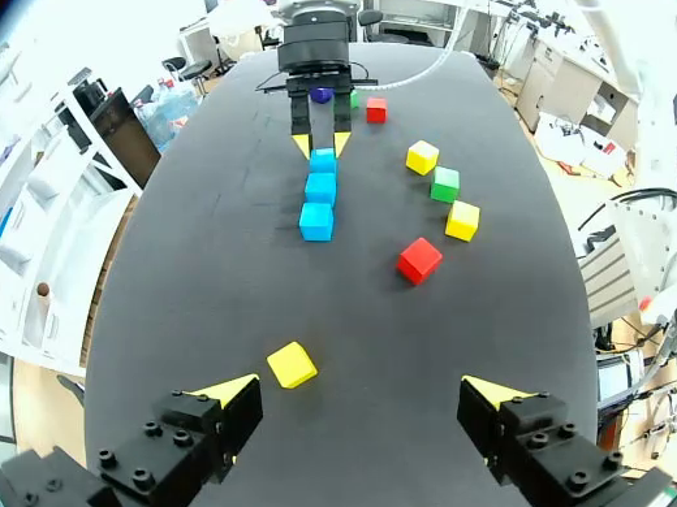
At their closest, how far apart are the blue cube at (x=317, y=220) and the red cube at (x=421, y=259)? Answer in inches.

2.9 in

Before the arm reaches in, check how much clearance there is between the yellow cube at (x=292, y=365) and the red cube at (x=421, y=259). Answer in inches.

4.8 in

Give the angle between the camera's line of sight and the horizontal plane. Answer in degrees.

61°

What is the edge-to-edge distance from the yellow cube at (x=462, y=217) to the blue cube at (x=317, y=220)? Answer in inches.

4.8 in

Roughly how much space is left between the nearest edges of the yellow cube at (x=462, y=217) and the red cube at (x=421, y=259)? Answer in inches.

1.6 in

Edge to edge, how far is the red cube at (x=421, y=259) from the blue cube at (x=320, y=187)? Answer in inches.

4.0 in

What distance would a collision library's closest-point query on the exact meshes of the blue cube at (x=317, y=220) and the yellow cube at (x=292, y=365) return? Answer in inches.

4.6 in

